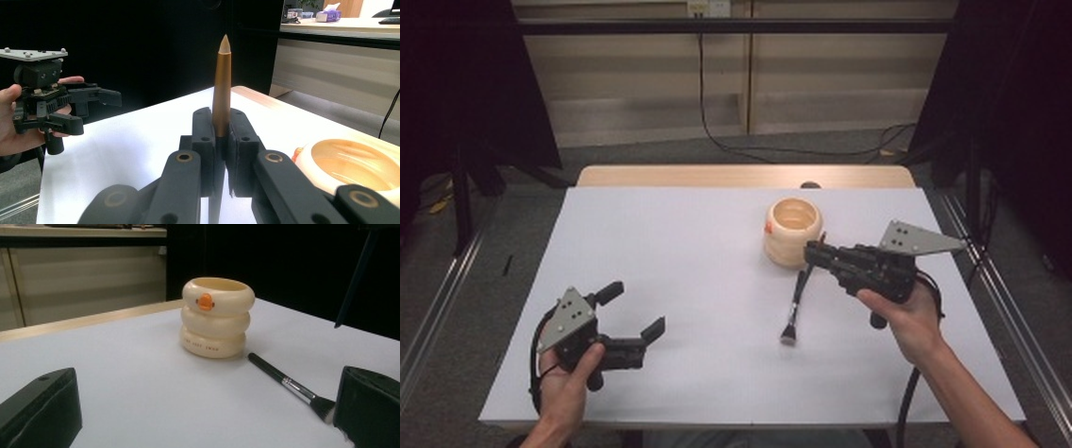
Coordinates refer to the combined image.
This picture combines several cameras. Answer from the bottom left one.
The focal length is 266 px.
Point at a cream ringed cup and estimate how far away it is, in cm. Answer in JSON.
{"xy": [217, 315], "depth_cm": 34.9}
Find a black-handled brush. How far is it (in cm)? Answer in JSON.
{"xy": [281, 378], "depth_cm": 33.5}
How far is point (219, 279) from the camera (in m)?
0.409
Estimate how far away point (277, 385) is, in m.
0.336
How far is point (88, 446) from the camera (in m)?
0.228
